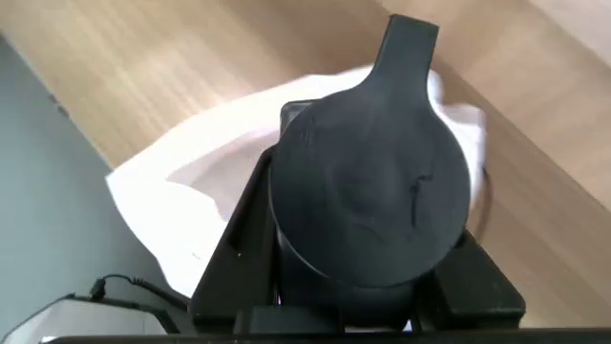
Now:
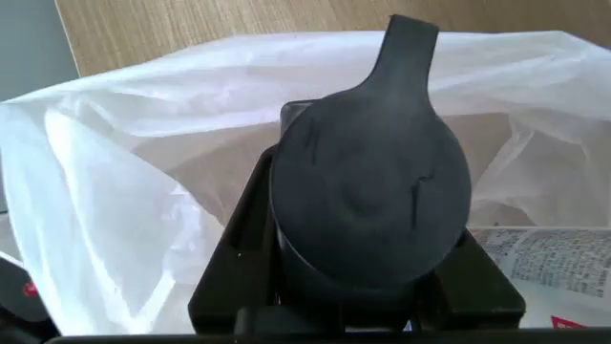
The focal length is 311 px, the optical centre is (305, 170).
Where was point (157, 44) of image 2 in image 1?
[149, 132]
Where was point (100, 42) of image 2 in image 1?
[118, 141]
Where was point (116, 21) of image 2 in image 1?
[123, 127]
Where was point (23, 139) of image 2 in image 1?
[130, 184]
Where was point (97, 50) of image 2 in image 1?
[118, 146]
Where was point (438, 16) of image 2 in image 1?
[299, 64]
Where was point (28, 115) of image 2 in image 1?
[130, 174]
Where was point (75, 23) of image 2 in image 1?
[101, 136]
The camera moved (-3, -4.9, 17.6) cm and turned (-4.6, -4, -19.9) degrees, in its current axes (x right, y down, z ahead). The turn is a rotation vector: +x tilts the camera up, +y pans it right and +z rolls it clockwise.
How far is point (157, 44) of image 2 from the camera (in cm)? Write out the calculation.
Same point in image 1: (149, 132)
Lens distortion: small
Without the rotation = (149, 132) rotated by (4.6, 4, 19.9) degrees = (198, 61)
Parallax in x = 198 - 157 = 41 px
Pixels from centre = 198 - 305 = -107 px
Depth = (focal length · move right - pixels from centre · move ahead) / parallax = (311 · (-3) - (-107) · 17.6) / 41 = (-933 - (-1883.2)) / 41 = 950.2 / 41 = 23.2 cm
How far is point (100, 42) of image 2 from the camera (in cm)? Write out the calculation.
Same point in image 1: (118, 141)
Lens distortion: small
Without the rotation = (118, 141) rotated by (4.6, 4, 19.9) degrees = (167, 60)
Parallax in x = 167 - 100 = 67 px
Pixels from centre = 167 - 305 = -138 px
Depth = (focal length · move right - pixels from centre · move ahead) / parallax = (311 · (-3) - (-138) · 17.6) / 67 = (-933 - (-2428.8)) / 67 = 1495.8 / 67 = 22.3 cm
